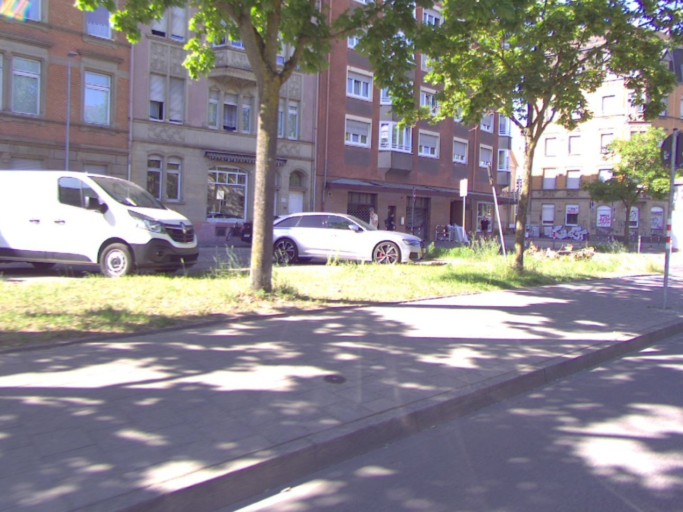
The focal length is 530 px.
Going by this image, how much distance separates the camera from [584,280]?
12.4 meters

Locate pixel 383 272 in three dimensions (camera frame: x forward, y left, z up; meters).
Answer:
(11.68, -0.89, -0.34)

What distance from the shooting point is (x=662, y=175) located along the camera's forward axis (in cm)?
3410

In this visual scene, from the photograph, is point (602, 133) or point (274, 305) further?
point (602, 133)

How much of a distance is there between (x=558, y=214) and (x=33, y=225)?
54.0 metres

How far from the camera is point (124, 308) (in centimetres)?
652

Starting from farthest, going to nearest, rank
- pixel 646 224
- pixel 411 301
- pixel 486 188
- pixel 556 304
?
pixel 646 224 → pixel 486 188 → pixel 556 304 → pixel 411 301

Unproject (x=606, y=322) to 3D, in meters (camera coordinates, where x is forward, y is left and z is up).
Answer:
(7.74, -3.69, -0.88)

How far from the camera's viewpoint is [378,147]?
3192cm

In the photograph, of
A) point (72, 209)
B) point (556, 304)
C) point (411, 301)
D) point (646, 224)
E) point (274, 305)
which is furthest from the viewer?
point (646, 224)

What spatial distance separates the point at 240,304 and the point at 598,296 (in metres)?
6.79

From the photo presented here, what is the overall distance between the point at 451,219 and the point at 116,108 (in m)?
25.0

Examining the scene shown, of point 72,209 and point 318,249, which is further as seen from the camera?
point 318,249

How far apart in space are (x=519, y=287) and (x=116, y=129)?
18222mm

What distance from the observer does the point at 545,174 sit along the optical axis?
56.3 metres

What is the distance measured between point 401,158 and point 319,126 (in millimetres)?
6206

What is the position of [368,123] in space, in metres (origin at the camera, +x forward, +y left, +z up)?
(31.45, -1.63, 7.56)

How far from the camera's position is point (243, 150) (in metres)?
25.9

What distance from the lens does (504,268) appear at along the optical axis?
12322 mm

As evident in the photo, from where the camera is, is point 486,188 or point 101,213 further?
point 486,188

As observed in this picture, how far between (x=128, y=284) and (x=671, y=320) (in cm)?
824

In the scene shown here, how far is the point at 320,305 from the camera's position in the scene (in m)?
7.33

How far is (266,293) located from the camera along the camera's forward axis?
7362 millimetres
